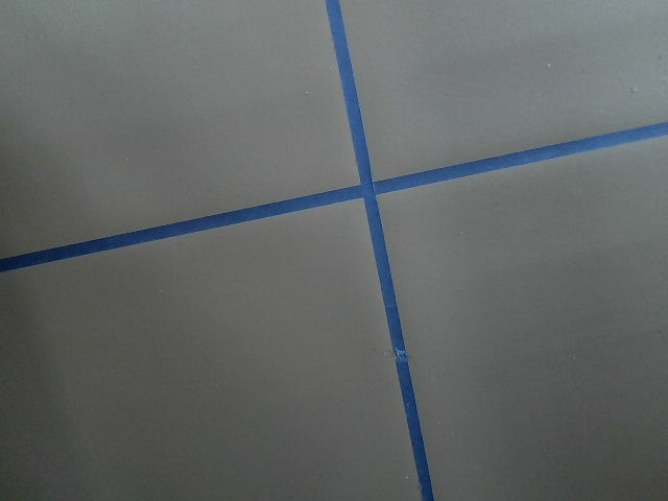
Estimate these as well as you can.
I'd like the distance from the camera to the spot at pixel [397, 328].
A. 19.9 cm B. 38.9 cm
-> B. 38.9 cm
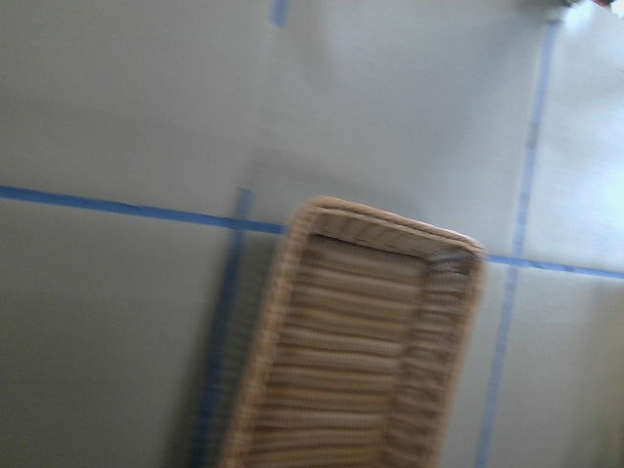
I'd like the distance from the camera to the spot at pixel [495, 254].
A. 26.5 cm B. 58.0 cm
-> B. 58.0 cm
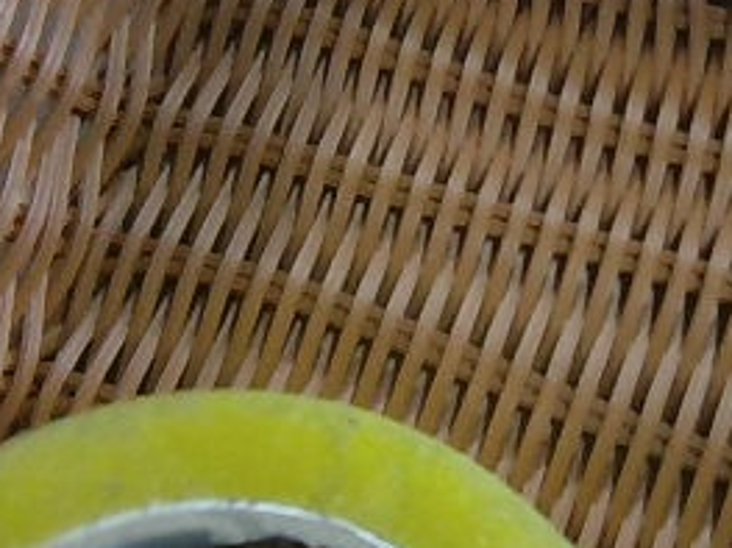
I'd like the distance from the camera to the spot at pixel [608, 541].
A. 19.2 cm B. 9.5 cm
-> A. 19.2 cm
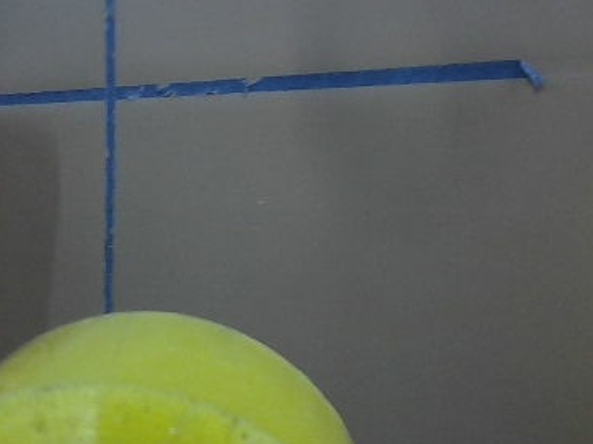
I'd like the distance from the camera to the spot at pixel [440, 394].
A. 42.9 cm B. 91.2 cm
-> A. 42.9 cm
